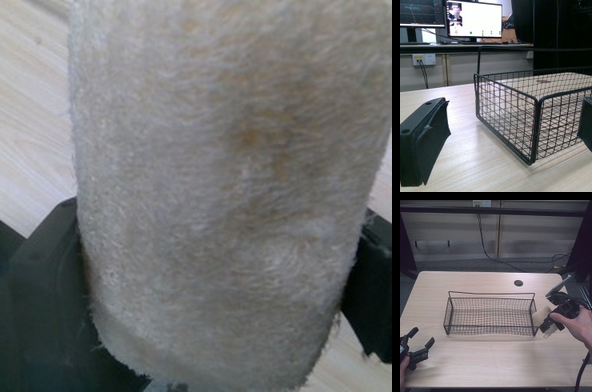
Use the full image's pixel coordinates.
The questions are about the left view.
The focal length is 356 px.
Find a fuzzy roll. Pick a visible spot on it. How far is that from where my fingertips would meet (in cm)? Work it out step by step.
Where the fingertips would meet: at (202, 216), depth ≈ 11.2 cm
Fuzzy roll: at (237, 188), depth ≈ 5.5 cm
Ahead = object depth − fingertip depth = 5.5 − 11.2 = -5.7 cm
Right of the fingertips ≈ 0.1 cm
Down from the fingertips ≈ -0.8 cm
Distance = √(ahead² + right² + down²) = √((-5.7)² + 0.1² + (-0.8)²) = 5.8 cm
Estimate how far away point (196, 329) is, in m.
0.069
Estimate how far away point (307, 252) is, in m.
0.062
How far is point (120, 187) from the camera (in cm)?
6.1
